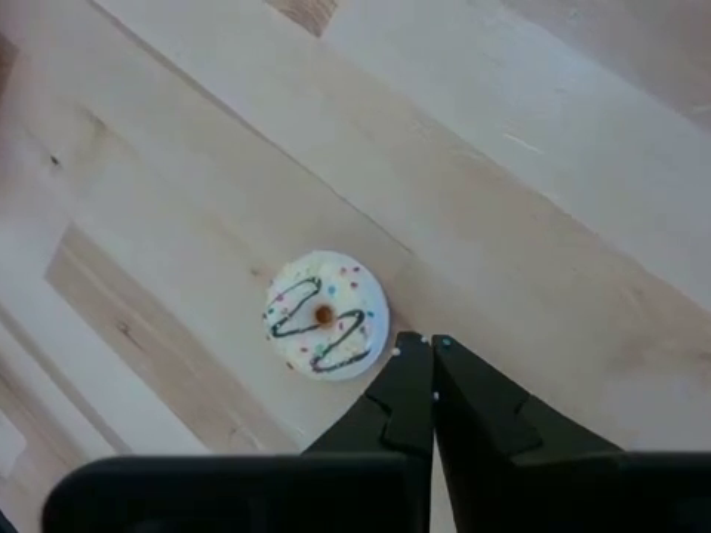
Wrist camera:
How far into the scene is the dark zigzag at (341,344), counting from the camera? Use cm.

17.5 centimetres

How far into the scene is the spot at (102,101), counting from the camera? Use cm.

23.4 centimetres

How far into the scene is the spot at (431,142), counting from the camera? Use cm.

17.4 centimetres

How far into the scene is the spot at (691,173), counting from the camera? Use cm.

14.3 centimetres

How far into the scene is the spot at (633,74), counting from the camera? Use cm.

14.7 centimetres

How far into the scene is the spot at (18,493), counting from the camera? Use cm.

28.3 centimetres

